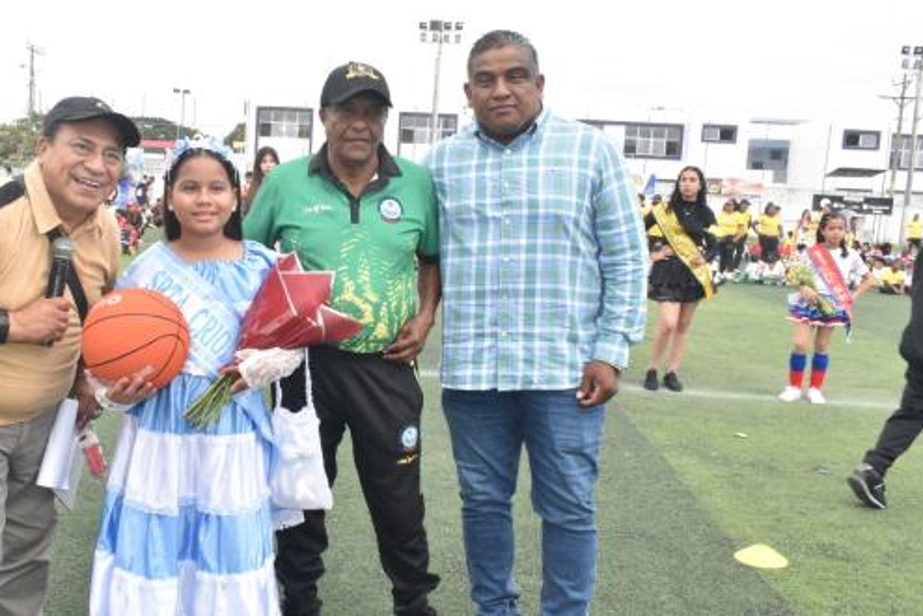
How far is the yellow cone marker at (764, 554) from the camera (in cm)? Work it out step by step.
Edges: (733, 554), (788, 563)
Physical size parallel to the image plane ≈ 25.2 cm
Apparent size = √((788 − 733)² + (563 − 554)²) = 56 px
Focal length ≈ 900 px
Distance = focal length × physical size / apparent size = 900 × 25.2 / 56 = 405.0 cm
